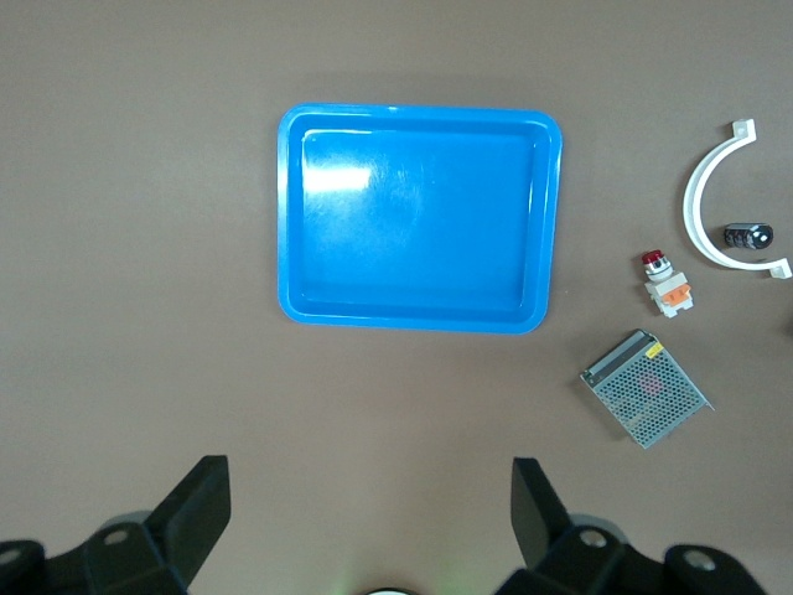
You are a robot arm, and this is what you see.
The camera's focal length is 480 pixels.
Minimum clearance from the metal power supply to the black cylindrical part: 14.2 centimeters
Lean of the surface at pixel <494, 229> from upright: 90 deg
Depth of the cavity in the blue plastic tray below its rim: 2.8 centimeters
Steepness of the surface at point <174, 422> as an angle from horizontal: 0 deg
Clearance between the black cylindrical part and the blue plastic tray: 21.3 centimeters
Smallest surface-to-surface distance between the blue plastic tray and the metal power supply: 9.5 centimeters
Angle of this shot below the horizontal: 80 deg
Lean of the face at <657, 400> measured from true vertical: 82 deg
